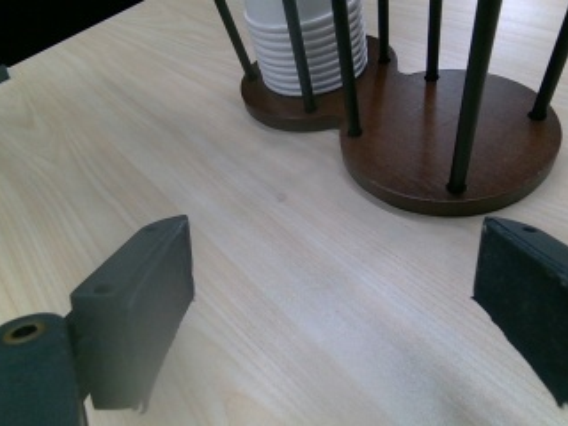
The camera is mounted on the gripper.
the spot at pixel column 462, row 371 distance to camera (inches) = 5
the spot at pixel column 54, row 151 distance to camera (inches) = 11
the holder at column 446, row 134 distance to camera (inches) = 8
